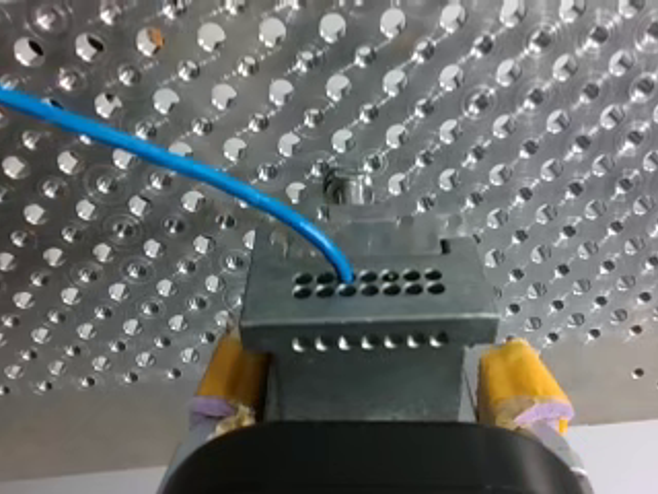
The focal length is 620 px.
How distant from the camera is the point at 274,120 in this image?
225 millimetres

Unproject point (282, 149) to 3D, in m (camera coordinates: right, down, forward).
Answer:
(-0.017, -0.036, 0.232)

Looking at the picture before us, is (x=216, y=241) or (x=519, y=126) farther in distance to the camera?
(x=216, y=241)

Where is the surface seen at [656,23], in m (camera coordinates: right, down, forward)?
(0.111, -0.076, 0.207)

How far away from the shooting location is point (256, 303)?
0.12 meters

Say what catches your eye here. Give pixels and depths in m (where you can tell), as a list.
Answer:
- blue cable (134,149)
- grey connector (367,295): 0.116 m

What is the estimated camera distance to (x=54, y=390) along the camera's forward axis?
0.30 metres

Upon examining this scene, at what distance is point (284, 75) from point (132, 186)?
0.238 feet

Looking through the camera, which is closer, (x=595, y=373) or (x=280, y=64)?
(x=280, y=64)

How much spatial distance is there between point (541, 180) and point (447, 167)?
0.04 m

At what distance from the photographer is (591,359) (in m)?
0.29

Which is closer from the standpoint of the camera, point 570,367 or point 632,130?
point 632,130

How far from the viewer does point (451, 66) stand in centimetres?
21.5

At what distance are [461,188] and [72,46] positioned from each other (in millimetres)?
145

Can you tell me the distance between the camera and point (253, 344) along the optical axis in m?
0.11

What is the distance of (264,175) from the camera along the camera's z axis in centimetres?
23.8

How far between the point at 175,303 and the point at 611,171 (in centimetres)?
18.8

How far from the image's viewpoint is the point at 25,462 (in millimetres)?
329
